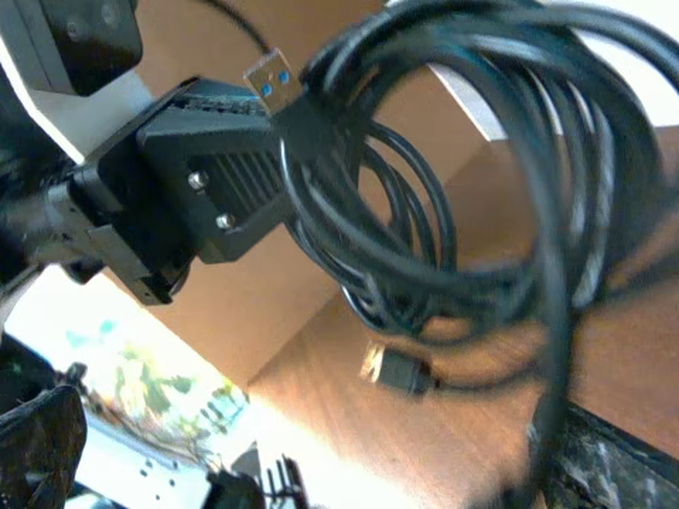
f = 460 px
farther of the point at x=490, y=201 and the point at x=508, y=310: point at x=490, y=201
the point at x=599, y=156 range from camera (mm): 118
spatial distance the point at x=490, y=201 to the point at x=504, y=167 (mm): 106
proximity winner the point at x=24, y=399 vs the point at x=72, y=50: point at x=72, y=50
